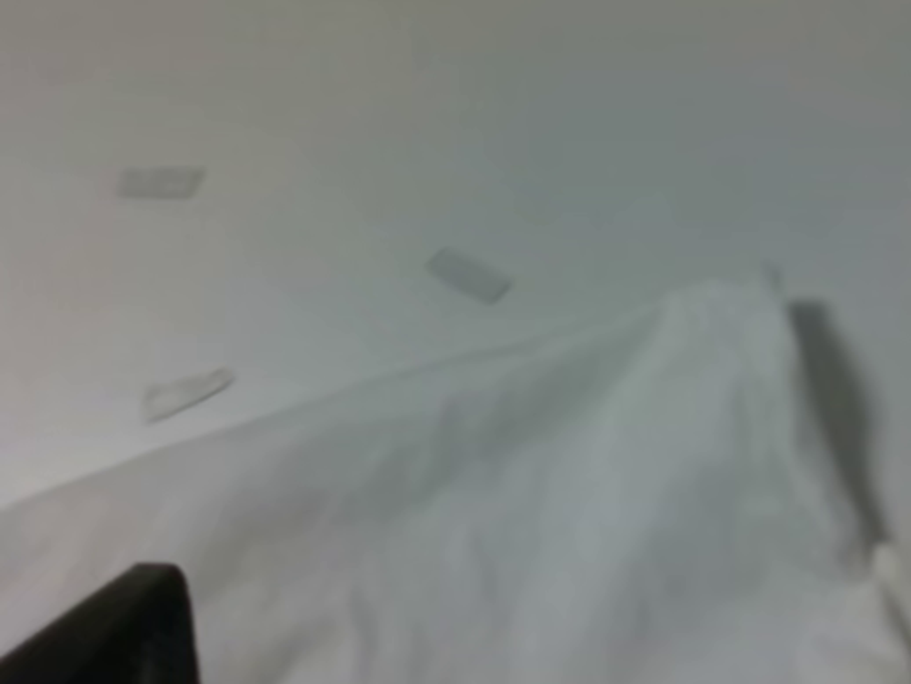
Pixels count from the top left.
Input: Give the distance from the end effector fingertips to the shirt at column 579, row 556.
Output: My estimate: 208 mm.
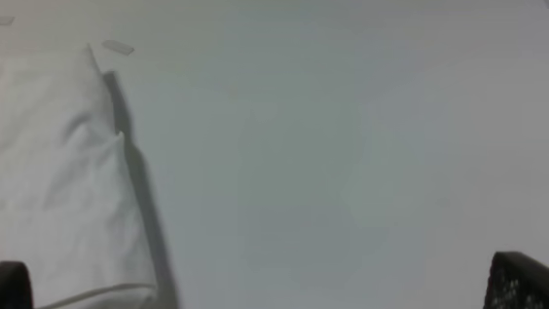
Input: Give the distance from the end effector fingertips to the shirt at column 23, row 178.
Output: My estimate: 329 mm.
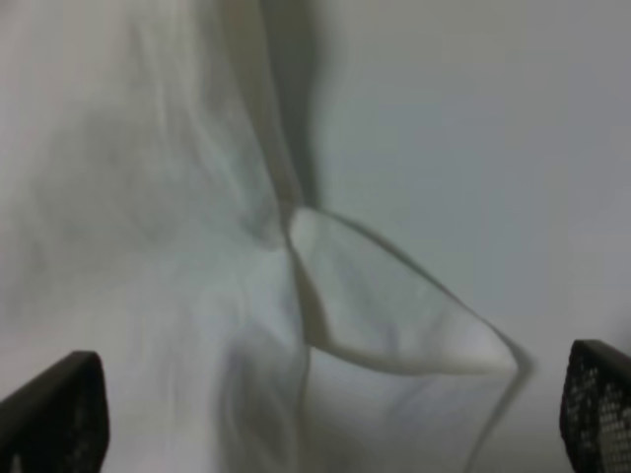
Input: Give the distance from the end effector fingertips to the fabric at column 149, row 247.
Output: My estimate: 83 mm.
